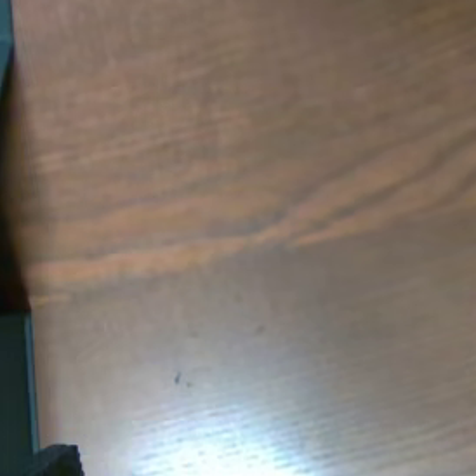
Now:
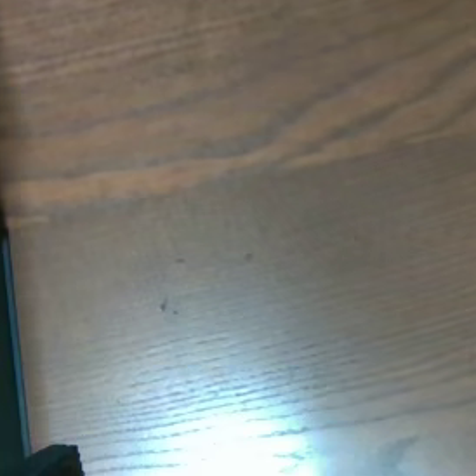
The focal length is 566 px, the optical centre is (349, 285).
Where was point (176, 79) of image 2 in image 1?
[192, 164]
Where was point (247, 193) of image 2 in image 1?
[258, 270]
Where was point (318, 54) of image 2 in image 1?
[325, 140]
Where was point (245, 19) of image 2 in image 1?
[256, 110]
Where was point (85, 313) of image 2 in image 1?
[102, 386]
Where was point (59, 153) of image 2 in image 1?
[82, 235]
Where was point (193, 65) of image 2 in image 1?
[208, 151]
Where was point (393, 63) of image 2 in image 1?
[395, 146]
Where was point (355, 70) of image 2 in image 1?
[359, 153]
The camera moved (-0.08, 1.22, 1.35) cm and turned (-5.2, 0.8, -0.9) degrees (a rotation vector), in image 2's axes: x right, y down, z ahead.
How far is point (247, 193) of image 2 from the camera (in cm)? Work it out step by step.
Same point in image 1: (258, 270)
Lens distortion: small
With the camera's turn undone = (258, 270) rotated by (5.2, -0.8, 0.9) degrees = (250, 217)
Shift in y = 217 − 193 = 24 px
Pixels from centre = 217 − 285 = -68 px
Depth = (focal length × move down − pixels from centre × move ahead) ÷ shift = (566 × 1.22 − (-68) × 1.35) ÷ 24 = (690.52 − (-91.8)) ÷ 24 = 782.32 ÷ 24 = 32.6 cm
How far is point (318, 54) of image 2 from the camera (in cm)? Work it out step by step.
Same point in image 1: (325, 140)
Lens distortion: small
With the camera's turn undone = (325, 140) rotated by (5.2, -0.8, 0.9) degrees = (319, 83)
Shift in y = 83 − 54 = 29 px
Pixels from centre = 83 − 285 = -202 px
Depth = (focal length × move down − pixels from centre × move ahead) ÷ shift = (566 × 1.22 − (-202) × 1.35) ÷ 29 = (690.52 − (-272.7)) ÷ 29 = 963.22 ÷ 29 = 33.2 cm
